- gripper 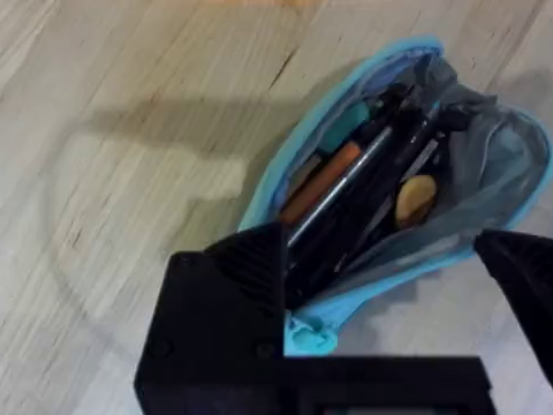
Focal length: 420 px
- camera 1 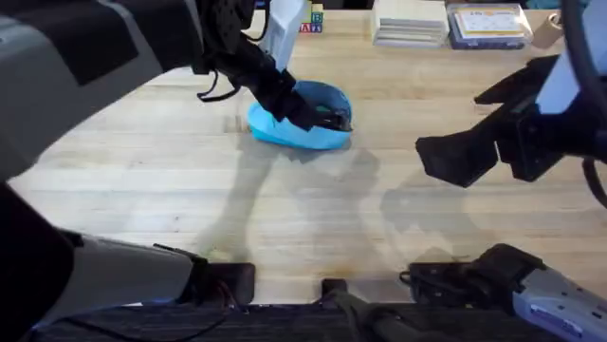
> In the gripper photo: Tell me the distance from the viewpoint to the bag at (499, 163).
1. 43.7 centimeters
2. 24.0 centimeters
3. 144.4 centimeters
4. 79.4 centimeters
2
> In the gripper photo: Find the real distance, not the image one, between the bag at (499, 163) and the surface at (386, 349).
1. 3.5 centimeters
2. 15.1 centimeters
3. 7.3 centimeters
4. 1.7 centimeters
2
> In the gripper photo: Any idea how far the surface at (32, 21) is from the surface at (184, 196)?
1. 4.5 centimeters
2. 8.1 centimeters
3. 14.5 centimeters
3
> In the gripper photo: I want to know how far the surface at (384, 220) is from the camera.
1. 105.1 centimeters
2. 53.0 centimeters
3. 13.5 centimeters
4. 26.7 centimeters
4
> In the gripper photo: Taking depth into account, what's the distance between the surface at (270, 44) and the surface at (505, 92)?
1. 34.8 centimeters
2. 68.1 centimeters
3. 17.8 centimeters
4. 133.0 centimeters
3
